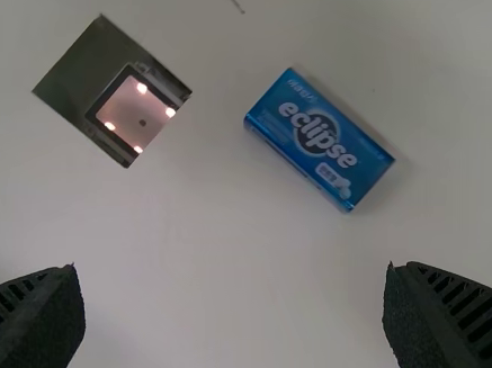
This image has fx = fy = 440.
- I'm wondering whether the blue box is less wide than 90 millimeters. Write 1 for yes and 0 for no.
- 1
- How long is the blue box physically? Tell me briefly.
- The longest side of the blue box is approximately 75 millimeters.
